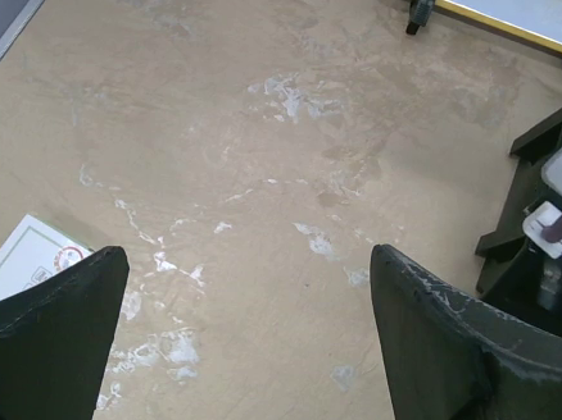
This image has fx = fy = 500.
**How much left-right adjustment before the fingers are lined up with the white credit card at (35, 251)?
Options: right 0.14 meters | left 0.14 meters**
left 0.14 meters

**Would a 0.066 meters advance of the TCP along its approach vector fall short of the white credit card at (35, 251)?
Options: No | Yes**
Yes

